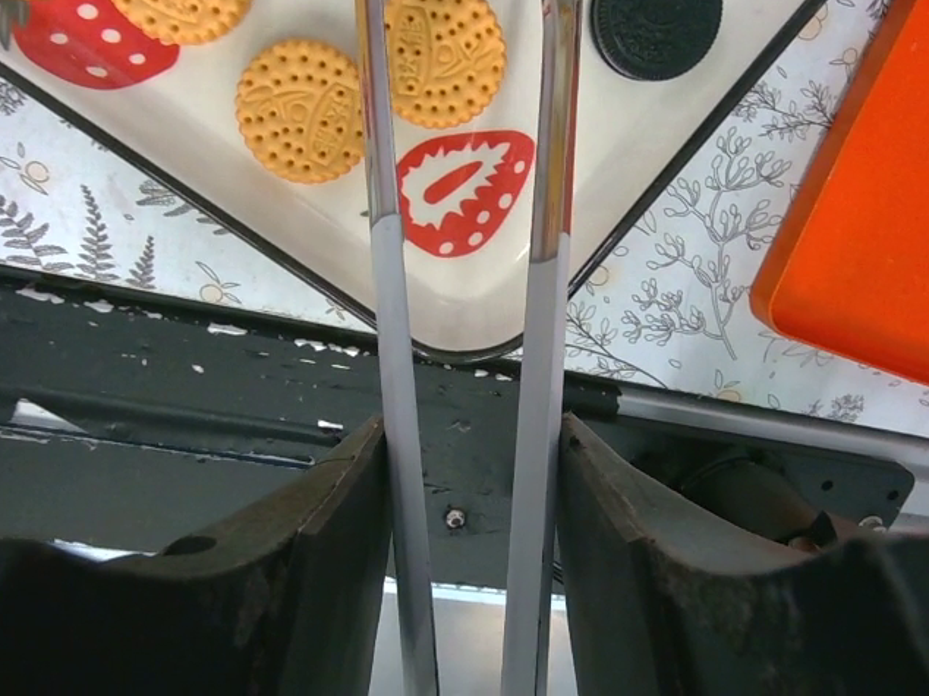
Should an alarm that triggers when the golden cookie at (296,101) is left of the gripper in the camera view stay silent?
Options: no | yes
no
Would you disagree or agree that, from the camera's view, the golden cookie is not on the gripper's right?
Options: agree | disagree
agree
Relative to the tray at (163,120), is steering to the left a move toward or away from it?
Options: away from | toward
toward
